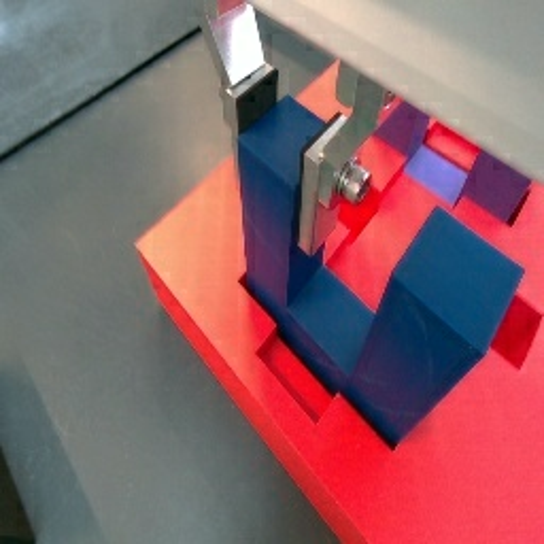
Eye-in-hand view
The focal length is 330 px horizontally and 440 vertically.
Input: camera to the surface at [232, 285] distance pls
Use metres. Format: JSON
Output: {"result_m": 0.191}
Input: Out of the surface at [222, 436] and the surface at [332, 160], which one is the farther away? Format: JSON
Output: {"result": "surface at [222, 436]"}
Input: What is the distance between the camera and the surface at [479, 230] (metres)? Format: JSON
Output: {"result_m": 0.203}
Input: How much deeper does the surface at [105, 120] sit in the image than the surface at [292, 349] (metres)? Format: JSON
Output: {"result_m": 0.156}
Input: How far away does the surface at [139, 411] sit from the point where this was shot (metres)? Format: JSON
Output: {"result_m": 0.214}
